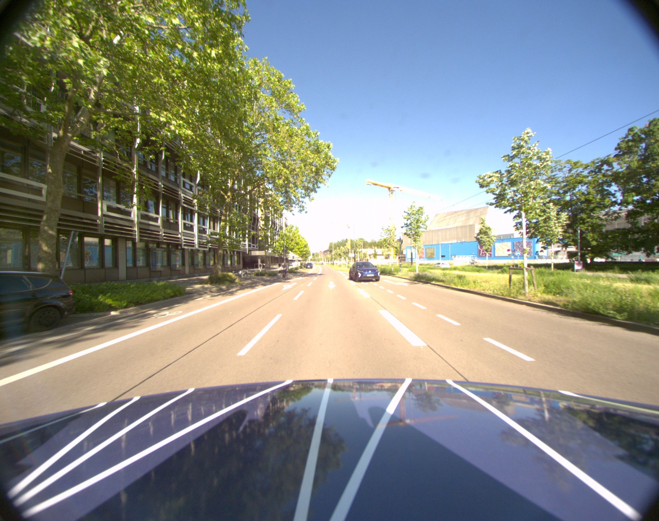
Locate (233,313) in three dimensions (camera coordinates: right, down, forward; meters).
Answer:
(-3.45, 1.77, 8.21)

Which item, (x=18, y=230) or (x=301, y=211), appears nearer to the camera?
(x=18, y=230)

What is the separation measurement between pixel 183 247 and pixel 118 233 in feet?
18.6

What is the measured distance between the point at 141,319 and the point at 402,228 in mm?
17500

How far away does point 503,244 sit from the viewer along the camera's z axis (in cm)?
7370

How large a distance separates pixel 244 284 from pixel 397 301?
1401cm

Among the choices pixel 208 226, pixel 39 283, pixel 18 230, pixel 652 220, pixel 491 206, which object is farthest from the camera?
pixel 652 220

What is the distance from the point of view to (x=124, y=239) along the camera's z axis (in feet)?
54.6

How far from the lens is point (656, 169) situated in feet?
83.6

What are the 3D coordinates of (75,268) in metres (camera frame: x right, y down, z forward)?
(-15.06, 0.29, 13.65)

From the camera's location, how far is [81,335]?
239 inches

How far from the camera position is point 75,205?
13.5 metres

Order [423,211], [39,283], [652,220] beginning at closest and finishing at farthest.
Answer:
1. [39,283]
2. [423,211]
3. [652,220]

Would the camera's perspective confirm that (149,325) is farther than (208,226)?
No

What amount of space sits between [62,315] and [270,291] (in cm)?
874

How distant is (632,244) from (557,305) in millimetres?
37906

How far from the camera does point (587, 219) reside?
87.2 feet

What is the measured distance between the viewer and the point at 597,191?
84.0 ft

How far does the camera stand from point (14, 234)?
12.5m

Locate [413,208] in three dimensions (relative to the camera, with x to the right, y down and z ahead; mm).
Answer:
(6895, -4490, 19245)

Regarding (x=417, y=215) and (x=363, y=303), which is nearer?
(x=363, y=303)

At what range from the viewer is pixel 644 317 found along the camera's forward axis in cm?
489

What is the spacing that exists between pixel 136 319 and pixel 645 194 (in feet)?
132
